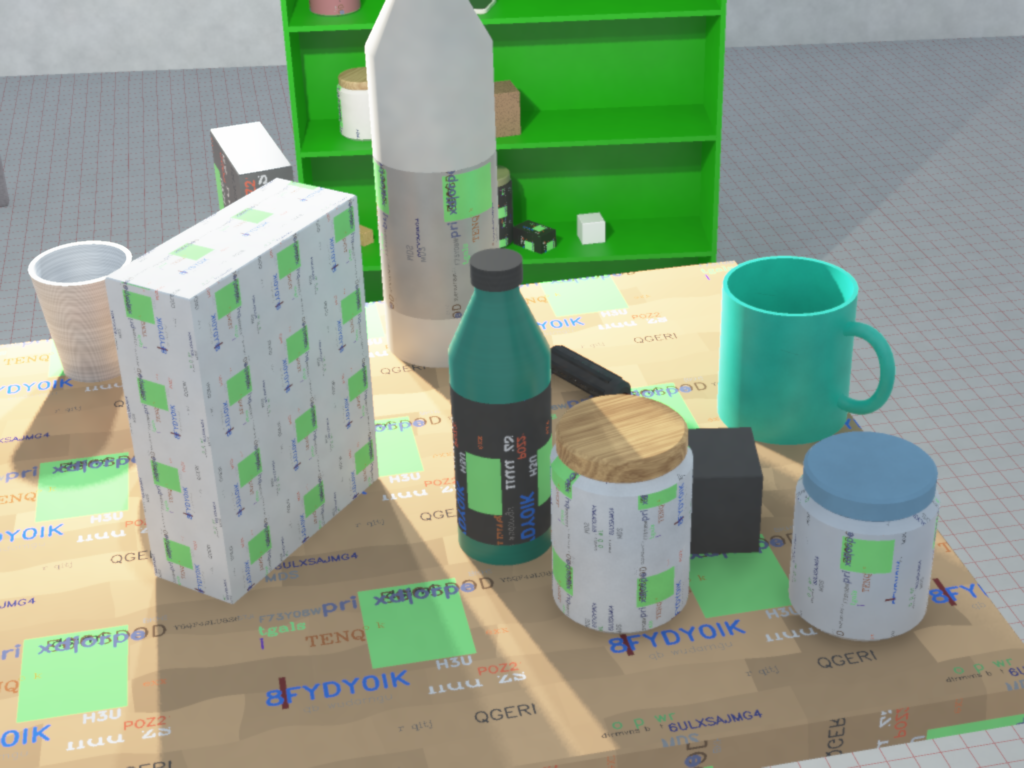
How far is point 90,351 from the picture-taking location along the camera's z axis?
1177mm

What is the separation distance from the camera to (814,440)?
43.09 inches

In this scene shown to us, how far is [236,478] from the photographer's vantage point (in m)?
0.930

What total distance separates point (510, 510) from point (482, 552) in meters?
0.037

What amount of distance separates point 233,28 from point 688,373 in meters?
3.550

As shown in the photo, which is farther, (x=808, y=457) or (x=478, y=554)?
(x=478, y=554)

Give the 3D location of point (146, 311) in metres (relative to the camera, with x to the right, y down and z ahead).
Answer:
(-0.198, -0.039, 0.877)

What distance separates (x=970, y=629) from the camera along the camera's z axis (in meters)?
0.919

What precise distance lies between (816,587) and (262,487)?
32.6 centimetres

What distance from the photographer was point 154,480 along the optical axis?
3.087ft

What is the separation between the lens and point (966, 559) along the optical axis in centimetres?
245.3

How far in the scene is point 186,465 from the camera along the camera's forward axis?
920mm

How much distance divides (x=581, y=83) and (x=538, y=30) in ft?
0.409

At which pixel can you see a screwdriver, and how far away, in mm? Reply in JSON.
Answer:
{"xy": [586, 373], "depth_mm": 1149}

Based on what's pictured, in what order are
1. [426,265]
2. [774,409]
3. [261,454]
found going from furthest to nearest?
[426,265] > [774,409] > [261,454]

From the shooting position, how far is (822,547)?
0.888m

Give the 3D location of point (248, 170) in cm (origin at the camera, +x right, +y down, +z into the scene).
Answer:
(-17.2, -14.0, 105.9)

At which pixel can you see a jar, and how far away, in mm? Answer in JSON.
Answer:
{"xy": [864, 535], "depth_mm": 870}

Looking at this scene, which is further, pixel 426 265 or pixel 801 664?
pixel 426 265
